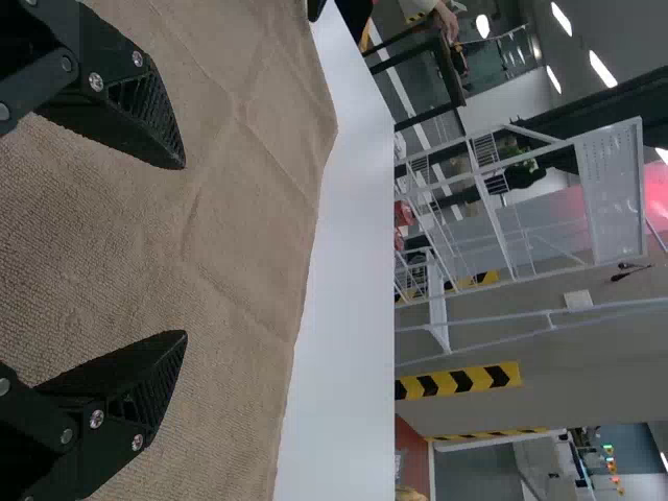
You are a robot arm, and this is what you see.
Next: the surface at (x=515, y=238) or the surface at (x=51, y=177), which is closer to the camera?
The surface at (x=51, y=177).
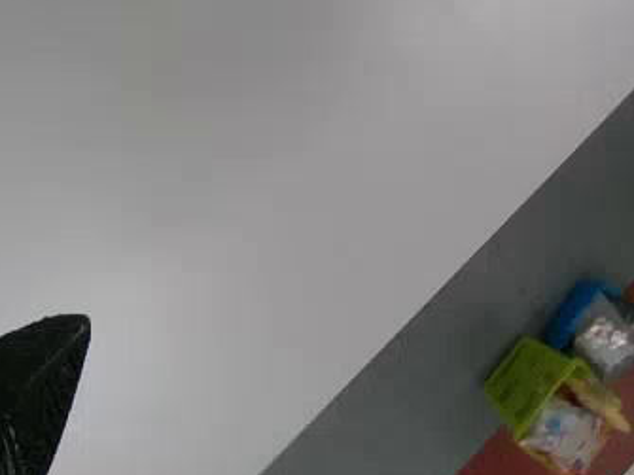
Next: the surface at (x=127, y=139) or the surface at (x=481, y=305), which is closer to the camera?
The surface at (x=127, y=139).
